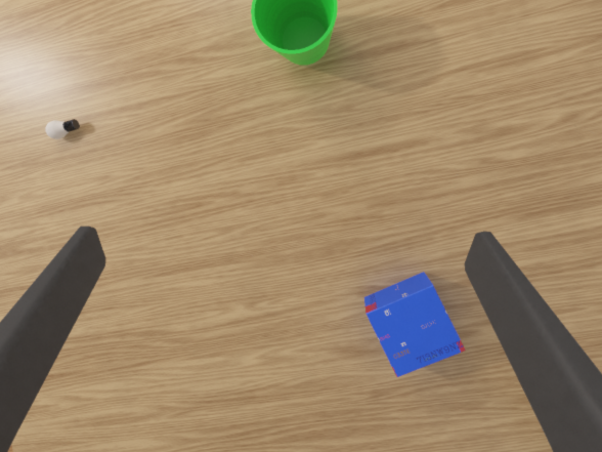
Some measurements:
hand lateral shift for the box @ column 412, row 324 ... 109 mm right.
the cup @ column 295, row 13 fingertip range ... 334 mm.
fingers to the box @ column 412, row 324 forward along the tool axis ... 136 mm.
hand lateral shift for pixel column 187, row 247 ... 111 mm left.
